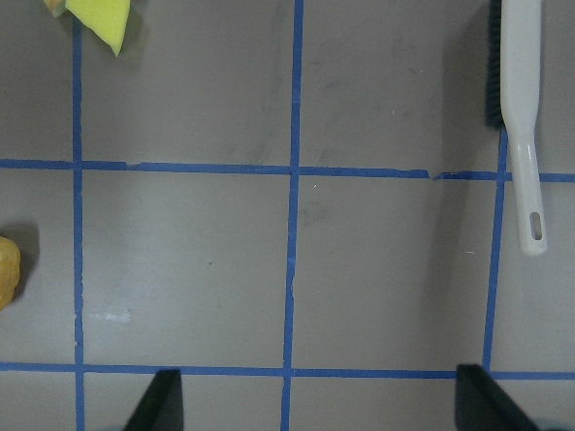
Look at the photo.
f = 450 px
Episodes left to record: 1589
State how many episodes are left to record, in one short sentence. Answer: There are 1589 episodes left to record.
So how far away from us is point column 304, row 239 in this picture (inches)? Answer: It's roughly 20.5in from the lens.
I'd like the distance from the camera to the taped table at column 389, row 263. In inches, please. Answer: About 20.7in from the camera.
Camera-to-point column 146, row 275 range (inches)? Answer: Roughly 20.5in.
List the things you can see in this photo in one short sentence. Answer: A white-handled brush with dark bristles, a yellow cloth-like item, a rounded yellow-orange object and dark gripper fingers are in view on a grey surface with blue lines.
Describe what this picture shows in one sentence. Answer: A camera by a gripper looks down at a grey surface marked with a grid of blue lines, with a few objects lying around the edges of the view.
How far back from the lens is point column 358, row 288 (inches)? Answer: Roughly 20.8in.
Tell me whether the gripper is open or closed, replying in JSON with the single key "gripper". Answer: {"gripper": "open"}
